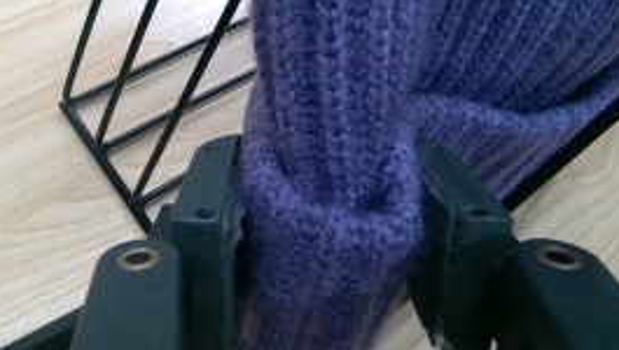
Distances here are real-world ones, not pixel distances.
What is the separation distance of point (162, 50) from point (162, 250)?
0.662 feet

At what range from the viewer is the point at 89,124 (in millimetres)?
222

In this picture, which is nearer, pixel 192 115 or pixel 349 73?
pixel 349 73

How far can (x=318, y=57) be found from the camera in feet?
0.245

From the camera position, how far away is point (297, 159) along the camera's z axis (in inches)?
3.21

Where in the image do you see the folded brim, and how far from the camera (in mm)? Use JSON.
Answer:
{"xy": [330, 227], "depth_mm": 79}

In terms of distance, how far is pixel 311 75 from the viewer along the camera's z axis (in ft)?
0.250

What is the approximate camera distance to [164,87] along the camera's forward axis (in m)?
0.239

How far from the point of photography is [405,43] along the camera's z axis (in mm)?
76

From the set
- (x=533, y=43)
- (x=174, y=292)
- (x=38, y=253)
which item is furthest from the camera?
(x=38, y=253)

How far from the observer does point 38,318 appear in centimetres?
18.0

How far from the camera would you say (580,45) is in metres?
0.117

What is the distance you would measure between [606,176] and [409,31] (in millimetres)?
229

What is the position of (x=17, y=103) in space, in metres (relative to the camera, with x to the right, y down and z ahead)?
(-0.134, -0.033, 0.220)

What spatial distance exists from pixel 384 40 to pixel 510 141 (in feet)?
0.188

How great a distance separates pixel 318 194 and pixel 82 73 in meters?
0.196

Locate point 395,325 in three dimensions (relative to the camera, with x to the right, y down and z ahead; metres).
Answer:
(0.033, 0.059, 0.205)

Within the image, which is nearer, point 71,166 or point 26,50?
point 71,166
